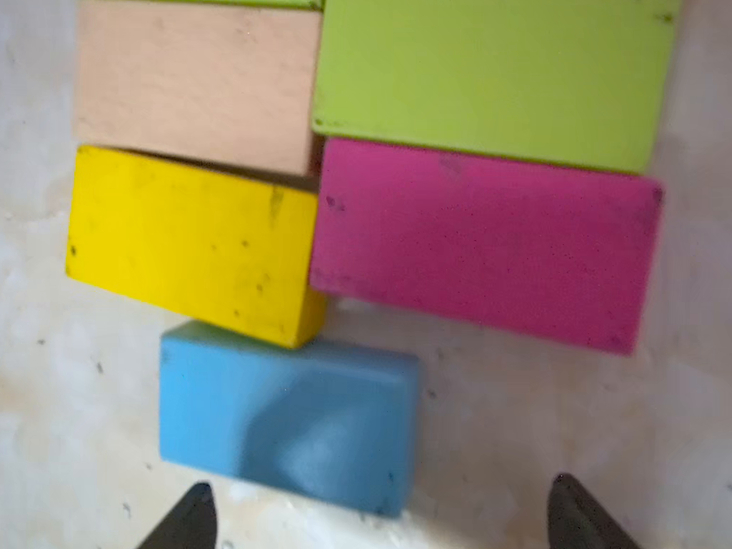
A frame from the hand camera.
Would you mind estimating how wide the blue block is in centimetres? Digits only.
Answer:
2.9
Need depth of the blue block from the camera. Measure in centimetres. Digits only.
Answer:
10.2
